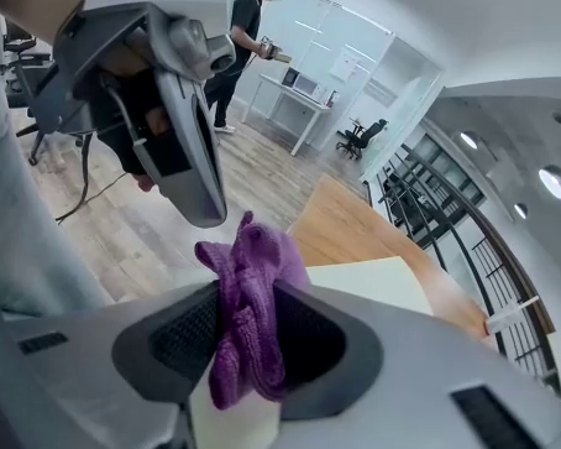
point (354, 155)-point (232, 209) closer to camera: point (232, 209)
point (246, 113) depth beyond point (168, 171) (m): 2.30
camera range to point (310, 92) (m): 2.25
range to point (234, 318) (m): 0.09
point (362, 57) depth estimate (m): 2.25
